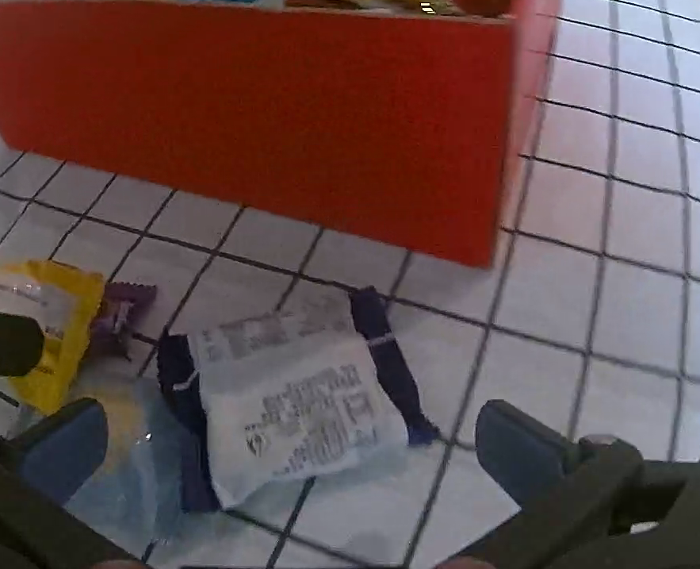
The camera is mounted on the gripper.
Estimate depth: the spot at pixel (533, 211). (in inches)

9.6 in.

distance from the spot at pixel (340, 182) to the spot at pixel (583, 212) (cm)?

~10.9 cm

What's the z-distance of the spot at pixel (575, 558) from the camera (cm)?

Around 5.9 cm.

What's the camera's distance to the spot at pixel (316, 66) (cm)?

16.8 cm, roughly.

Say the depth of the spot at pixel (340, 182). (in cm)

Looks like 21.6 cm.

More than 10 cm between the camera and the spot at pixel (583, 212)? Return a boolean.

True

